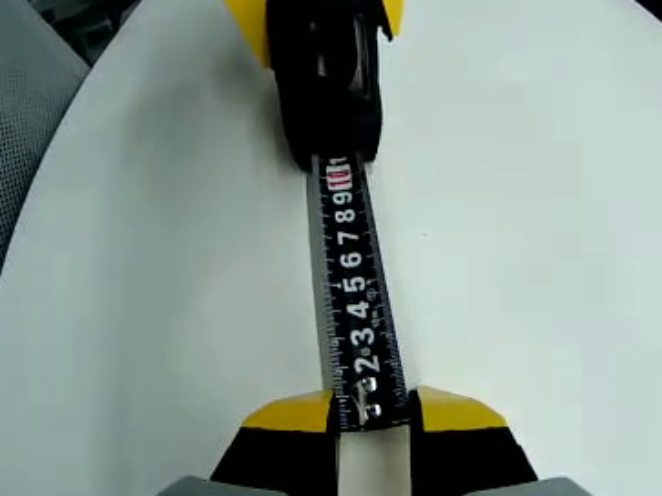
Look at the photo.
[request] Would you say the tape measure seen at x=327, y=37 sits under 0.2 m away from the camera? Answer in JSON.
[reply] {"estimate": true}
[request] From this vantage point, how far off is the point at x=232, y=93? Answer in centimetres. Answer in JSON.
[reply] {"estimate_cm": 22.1}
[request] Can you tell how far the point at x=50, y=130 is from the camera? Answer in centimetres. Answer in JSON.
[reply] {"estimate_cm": 24.6}
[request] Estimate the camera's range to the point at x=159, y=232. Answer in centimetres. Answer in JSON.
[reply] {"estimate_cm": 17.4}
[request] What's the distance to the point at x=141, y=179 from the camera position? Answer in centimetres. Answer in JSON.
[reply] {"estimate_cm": 19.4}
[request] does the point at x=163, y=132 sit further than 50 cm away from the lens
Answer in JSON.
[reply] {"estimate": false}
